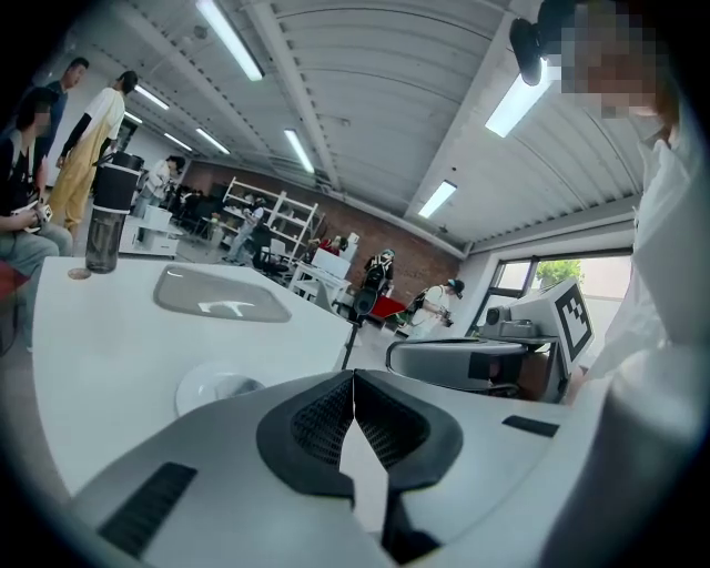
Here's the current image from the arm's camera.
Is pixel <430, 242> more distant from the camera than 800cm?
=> no
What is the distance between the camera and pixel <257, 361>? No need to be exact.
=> 27cm
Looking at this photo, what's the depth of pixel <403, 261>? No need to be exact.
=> 416cm
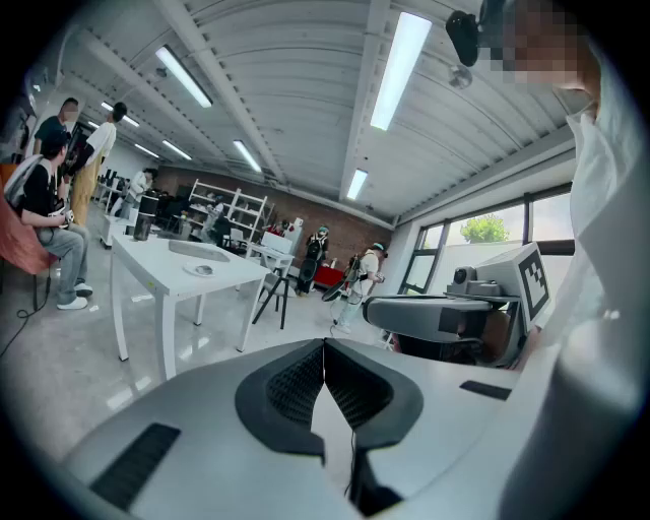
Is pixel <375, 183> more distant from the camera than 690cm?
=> no
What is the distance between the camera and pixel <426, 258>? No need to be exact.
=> 303cm
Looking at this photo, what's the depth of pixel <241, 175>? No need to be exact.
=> 440cm
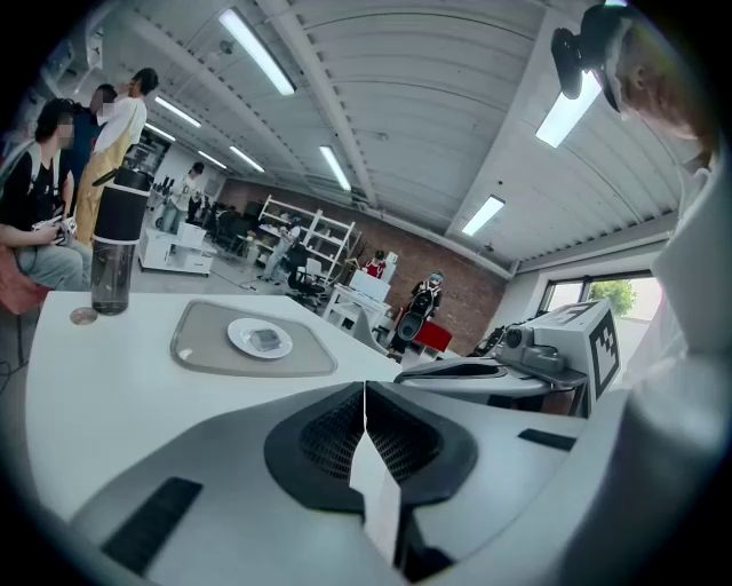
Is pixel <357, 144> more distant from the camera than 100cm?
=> yes
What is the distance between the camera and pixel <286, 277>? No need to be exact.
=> 384cm
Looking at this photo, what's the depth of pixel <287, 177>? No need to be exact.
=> 449cm
